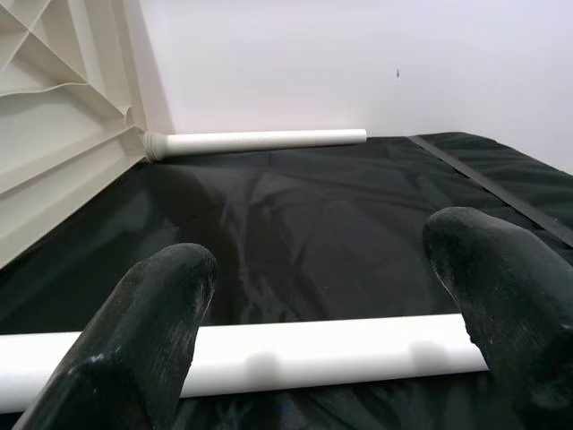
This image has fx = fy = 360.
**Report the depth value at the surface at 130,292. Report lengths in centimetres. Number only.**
7

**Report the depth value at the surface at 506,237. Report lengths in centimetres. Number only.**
7

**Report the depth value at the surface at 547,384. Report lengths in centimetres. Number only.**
6

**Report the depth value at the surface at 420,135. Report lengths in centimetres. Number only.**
65

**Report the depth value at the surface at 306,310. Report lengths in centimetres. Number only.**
24

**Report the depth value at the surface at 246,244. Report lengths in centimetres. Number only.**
33

